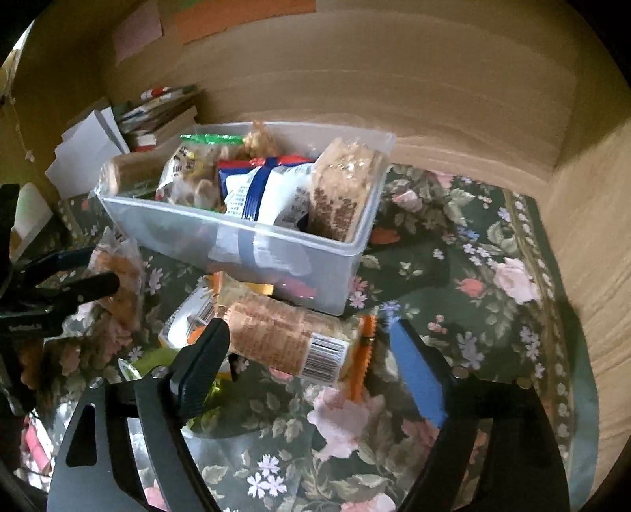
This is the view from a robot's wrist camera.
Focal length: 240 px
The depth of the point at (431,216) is 0.220 m.
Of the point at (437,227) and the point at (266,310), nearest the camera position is the point at (266,310).
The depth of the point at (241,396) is 0.128 m.
